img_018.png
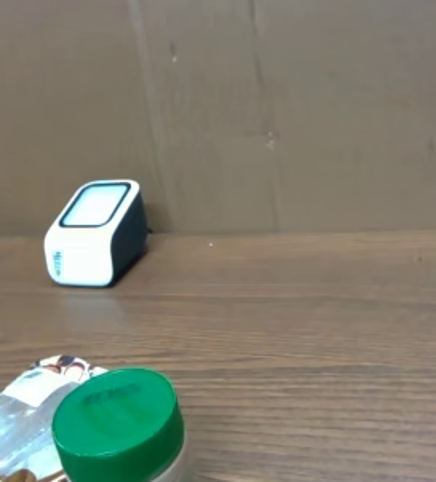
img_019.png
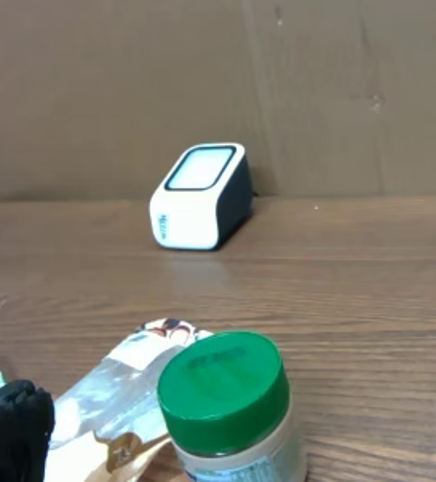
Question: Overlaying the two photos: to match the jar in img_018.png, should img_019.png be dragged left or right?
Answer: Left.

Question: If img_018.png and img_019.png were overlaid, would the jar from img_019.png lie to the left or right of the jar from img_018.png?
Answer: Right.

